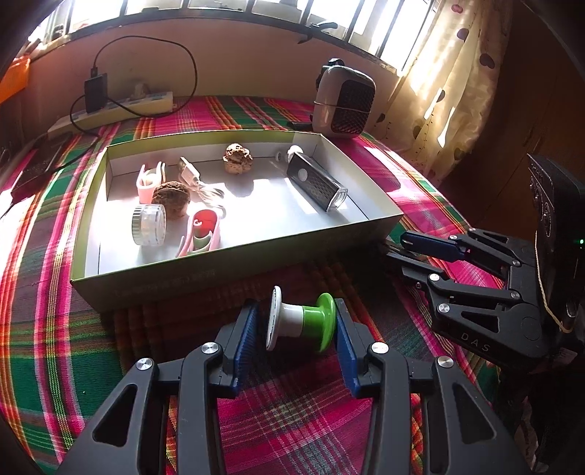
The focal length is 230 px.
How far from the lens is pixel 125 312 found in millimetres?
101

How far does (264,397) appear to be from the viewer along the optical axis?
0.098 m

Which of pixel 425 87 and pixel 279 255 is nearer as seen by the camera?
pixel 279 255

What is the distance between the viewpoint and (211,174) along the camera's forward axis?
0.199 metres

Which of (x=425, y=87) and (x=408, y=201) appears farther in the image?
(x=425, y=87)

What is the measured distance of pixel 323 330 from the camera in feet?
0.350

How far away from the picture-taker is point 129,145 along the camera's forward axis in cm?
15.2

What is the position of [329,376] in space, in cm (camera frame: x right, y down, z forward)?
(2.1, 7.4, 11.4)

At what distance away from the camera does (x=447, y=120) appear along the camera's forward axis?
537 millimetres

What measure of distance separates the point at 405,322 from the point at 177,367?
156 mm

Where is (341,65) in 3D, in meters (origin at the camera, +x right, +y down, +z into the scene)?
(0.086, -0.327, 0.297)

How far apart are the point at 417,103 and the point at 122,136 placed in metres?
0.811

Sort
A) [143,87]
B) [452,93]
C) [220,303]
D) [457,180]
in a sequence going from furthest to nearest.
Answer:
[457,180], [452,93], [143,87], [220,303]

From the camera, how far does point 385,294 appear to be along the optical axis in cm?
16.4

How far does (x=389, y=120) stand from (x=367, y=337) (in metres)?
0.813

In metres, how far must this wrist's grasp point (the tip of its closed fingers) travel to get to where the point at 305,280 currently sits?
0.028

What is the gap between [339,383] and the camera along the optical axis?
0.112m

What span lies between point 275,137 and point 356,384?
0.239 metres

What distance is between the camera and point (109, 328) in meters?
0.091

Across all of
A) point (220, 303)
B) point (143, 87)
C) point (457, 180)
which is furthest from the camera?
point (457, 180)

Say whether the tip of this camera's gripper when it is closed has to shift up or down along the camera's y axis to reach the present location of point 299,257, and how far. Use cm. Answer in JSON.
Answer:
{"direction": "up", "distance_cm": 2.9}

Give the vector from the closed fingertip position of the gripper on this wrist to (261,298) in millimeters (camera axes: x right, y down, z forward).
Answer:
(-19, -4, 5)

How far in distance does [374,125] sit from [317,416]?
2.799ft

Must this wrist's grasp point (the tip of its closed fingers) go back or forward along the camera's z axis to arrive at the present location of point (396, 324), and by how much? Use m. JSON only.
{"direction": "forward", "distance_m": 0.018}

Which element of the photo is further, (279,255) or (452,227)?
(452,227)

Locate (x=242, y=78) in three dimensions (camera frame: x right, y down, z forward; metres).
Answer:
(-0.116, -0.395, 0.404)

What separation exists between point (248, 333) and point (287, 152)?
7.65 inches
